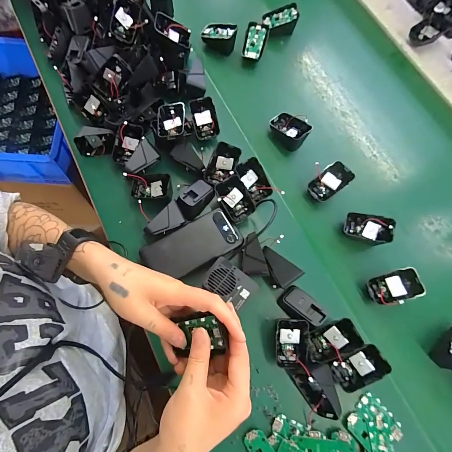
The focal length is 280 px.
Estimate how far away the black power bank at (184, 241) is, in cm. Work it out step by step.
Endpoints: (145, 266), (229, 222)
True size ≈ 15.1 cm
Size in pixels = √((229 − 145)² + (266 − 222)²) = 95 px
Distance from the camera = focal length × true size / size in pixels = 280 × 15.1 / 95 = 44.5 cm
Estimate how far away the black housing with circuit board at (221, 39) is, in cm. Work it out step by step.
Endpoints: (200, 37), (236, 37)
True size ≈ 7.2 cm
Size in pixels = 236 − 200 = 36 px
Distance from the camera = focal length × true size / size in pixels = 280 × 7.2 / 36 = 56.0 cm
